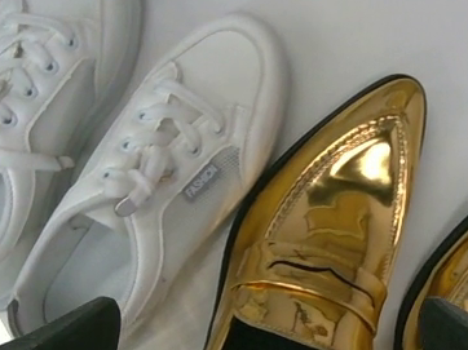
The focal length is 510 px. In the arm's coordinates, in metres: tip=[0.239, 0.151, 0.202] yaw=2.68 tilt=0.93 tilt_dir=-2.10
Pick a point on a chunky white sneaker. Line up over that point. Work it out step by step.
Chunky white sneaker: at (45, 70)
Going straight down, the gripper lands at: (251, 293)
Offset right in the picture ~ -0.111 m
Offset up in the picture ~ 0.120 m
Picture right, in the arm's axes = (cos(yaw), sin(yaw)) = (cos(2.68), sin(2.68)) = (-0.895, 0.445)
Picture up, in the arm's axes = (-sin(yaw), cos(yaw)) = (-0.445, -0.895)
Move = offset right * picture right + offset up * picture up = -0.111 * (-0.895, 0.445) + 0.120 * (-0.445, -0.895) = (0.046, -0.157) m
New position = tip + move = (0.239, 0.151) + (0.046, -0.157) = (0.285, -0.006) m
Distance to move = sqrt(0.046**2 + (-0.157)**2) = 0.164 m
Lined up to begin with (within 0.02 m)? 0.164 >= 0.02, so no
